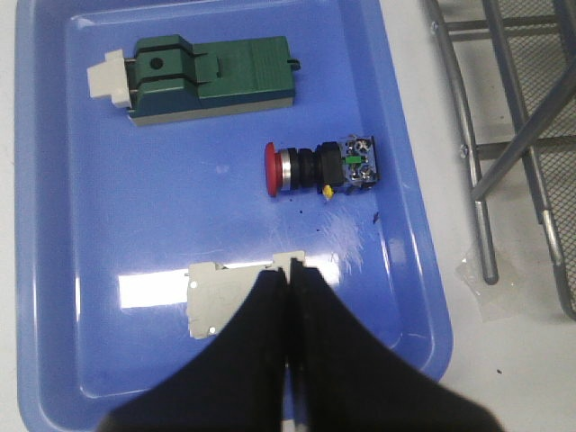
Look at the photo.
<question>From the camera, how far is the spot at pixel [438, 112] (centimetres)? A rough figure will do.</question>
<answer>34cm</answer>
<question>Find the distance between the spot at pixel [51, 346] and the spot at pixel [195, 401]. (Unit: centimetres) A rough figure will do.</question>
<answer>26cm</answer>
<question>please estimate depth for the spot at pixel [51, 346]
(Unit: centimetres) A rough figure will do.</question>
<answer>28cm</answer>
